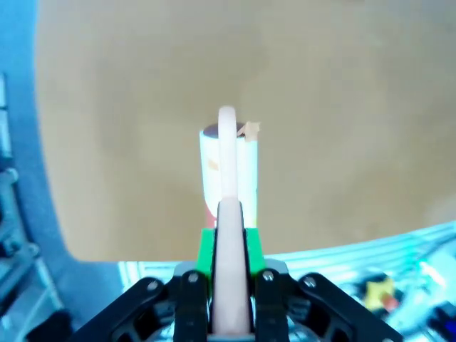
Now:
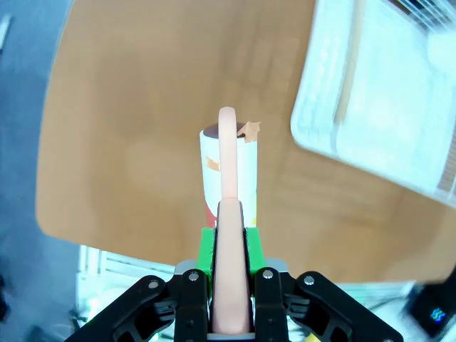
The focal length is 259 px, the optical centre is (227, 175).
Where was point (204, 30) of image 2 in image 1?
[154, 34]
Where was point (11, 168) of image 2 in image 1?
[52, 210]
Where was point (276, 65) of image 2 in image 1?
[234, 41]
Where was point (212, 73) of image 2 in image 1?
[175, 71]
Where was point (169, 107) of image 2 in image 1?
[147, 116]
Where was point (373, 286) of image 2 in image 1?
[421, 232]
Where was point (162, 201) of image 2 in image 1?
[169, 204]
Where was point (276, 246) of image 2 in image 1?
[295, 217]
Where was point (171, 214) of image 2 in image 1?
[182, 213]
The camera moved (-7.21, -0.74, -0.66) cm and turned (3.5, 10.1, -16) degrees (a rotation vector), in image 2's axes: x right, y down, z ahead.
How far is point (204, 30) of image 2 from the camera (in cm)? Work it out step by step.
Same point in image 1: (154, 34)
Lens distortion: too large to triangulate
Depth ~ 32.7 cm
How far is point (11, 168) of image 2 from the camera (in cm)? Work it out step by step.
Same point in image 1: (52, 210)
Lens distortion: too large to triangulate
Depth ~ 100.2 cm
